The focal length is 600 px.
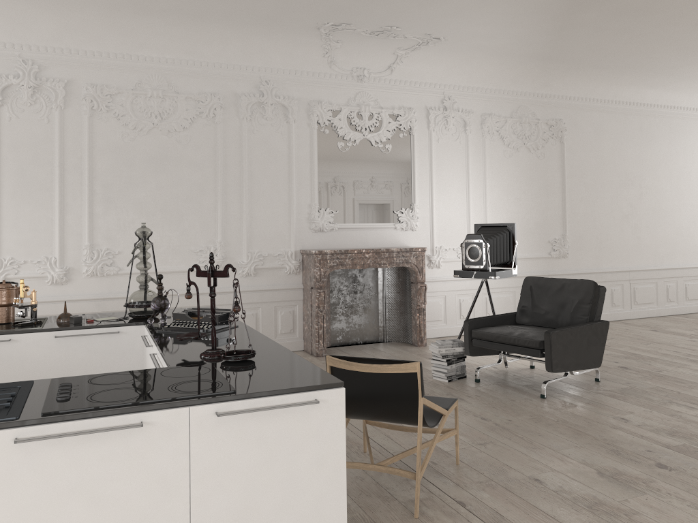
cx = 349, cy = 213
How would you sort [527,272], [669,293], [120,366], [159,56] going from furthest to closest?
[669,293]
[527,272]
[159,56]
[120,366]

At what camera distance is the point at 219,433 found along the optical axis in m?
2.09

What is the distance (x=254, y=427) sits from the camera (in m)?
2.14

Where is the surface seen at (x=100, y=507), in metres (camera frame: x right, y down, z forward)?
(-0.80, 0.95, 1.94)

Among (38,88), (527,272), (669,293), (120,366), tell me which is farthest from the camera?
(669,293)

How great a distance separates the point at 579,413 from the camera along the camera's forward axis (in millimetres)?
4729

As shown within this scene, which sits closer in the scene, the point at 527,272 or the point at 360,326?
the point at 360,326

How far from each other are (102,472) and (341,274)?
19.2 feet

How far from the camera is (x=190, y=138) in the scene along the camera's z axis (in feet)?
22.9

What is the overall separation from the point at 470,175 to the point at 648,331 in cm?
328

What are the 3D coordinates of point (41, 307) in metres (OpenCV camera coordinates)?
(-3.21, 0.98, 6.29)

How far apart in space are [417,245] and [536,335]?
2970mm

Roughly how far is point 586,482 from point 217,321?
2.31 m

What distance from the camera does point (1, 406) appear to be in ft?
6.63

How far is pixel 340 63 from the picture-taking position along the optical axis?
7664mm

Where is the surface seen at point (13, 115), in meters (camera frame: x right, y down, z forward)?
(-3.49, -1.02, 6.27)

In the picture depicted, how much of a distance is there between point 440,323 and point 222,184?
347cm

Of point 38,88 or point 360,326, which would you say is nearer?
point 38,88

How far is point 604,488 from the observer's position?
336 cm

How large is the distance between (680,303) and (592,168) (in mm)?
2854

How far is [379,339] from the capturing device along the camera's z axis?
7935 mm

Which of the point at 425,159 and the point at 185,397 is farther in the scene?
the point at 425,159

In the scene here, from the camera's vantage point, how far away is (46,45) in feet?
21.0
